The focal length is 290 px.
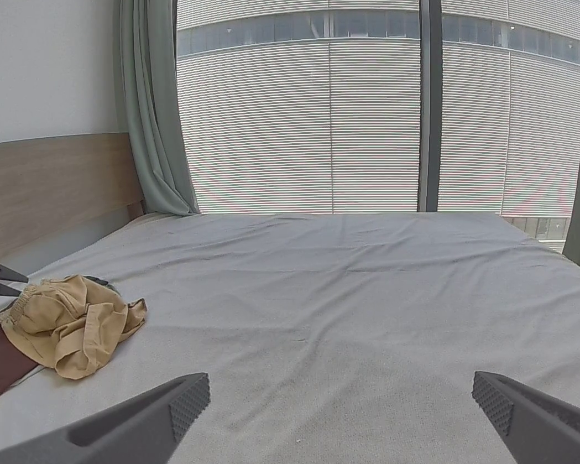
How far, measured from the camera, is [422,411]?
1.092 ft

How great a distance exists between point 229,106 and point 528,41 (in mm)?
1665

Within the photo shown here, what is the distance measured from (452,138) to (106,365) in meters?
1.578

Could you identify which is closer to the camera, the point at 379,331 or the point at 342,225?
the point at 379,331

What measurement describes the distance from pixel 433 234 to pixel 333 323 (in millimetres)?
683

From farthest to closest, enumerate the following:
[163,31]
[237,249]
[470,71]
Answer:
[163,31], [470,71], [237,249]

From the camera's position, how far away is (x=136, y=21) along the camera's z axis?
124.3cm

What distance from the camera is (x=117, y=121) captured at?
1493 mm

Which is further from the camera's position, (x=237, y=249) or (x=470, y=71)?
(x=470, y=71)

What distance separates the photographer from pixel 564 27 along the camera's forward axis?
2.996 feet

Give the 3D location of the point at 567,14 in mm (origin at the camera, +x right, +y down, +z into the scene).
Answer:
(1485, -1257, 881)

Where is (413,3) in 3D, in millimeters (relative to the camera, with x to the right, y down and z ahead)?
(615, -1242, 1193)

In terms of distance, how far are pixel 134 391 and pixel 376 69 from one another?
1.602 metres

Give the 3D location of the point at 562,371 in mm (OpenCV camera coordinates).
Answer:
(442, 240, 314)

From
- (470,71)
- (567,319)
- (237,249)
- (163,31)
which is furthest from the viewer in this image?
(163,31)

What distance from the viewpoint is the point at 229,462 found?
307mm

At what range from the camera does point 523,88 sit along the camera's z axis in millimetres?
1090

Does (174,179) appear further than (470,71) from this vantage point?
Yes

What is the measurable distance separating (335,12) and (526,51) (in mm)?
1049

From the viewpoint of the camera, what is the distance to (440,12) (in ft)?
3.461

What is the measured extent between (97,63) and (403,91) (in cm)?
165.3

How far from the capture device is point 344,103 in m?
1.412

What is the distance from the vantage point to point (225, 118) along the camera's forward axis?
1513 millimetres
